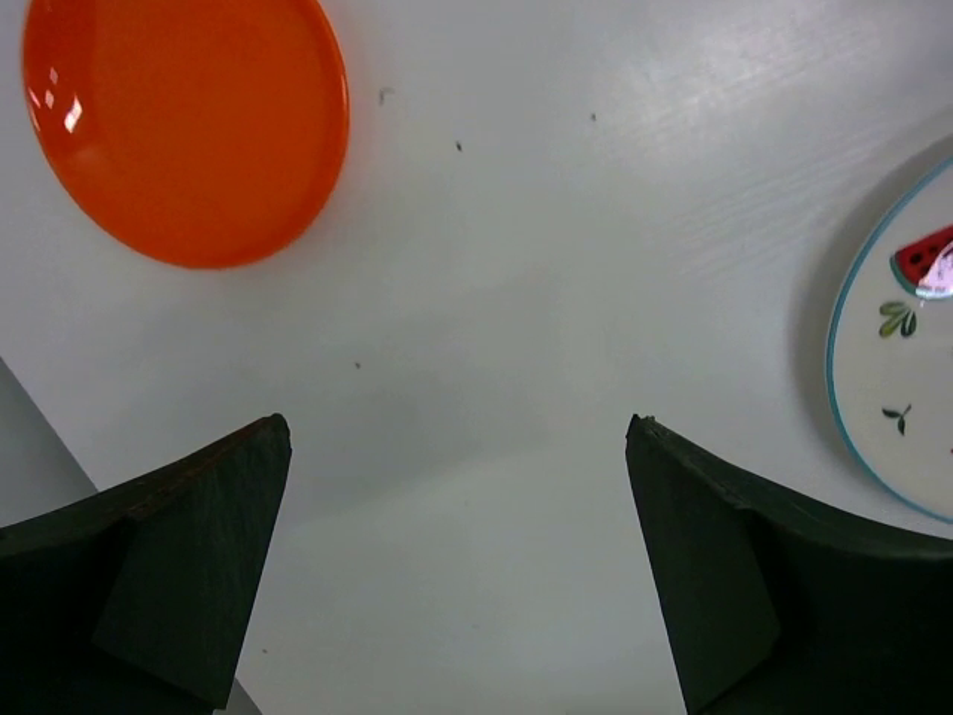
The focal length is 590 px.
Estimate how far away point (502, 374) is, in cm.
30.8
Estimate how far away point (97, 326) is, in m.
0.319
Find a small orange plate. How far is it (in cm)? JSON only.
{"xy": [186, 127], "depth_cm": 27.2}
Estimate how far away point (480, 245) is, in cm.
28.8
